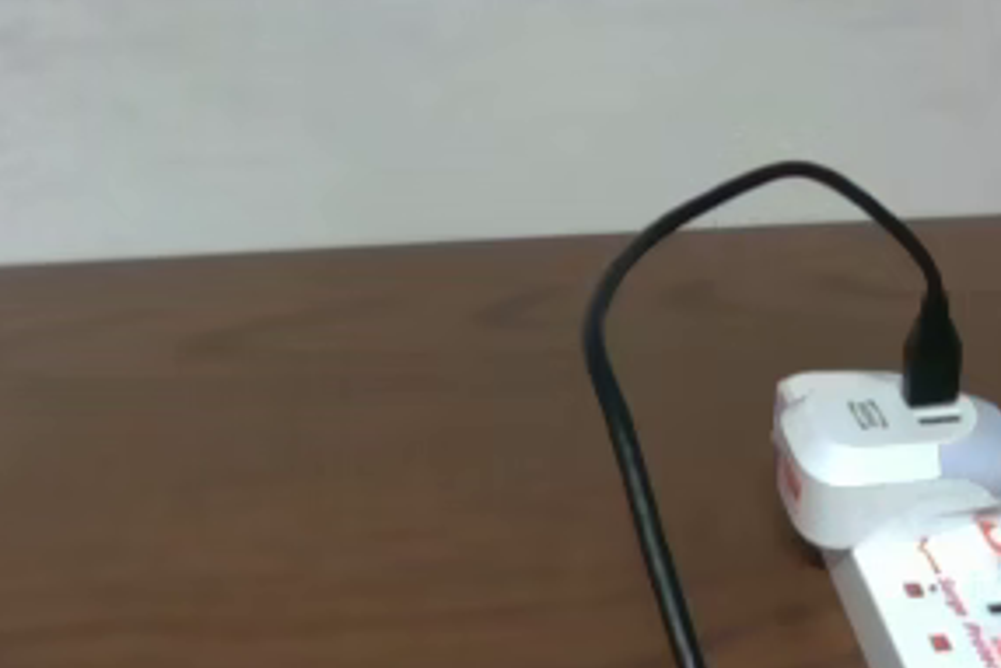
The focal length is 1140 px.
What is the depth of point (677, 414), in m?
0.460
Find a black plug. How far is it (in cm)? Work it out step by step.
Pixel: (936, 344)
Edges: (932, 292), (932, 403)
Span in the image = 403 - 292 = 111 px
Physical span ≈ 3.4 cm
Distance from the camera = focal length · physical span / span in the image = 1140 · 3.4 / 111 = 34.9 cm
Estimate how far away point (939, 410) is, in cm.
34.9
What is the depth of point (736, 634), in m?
0.348
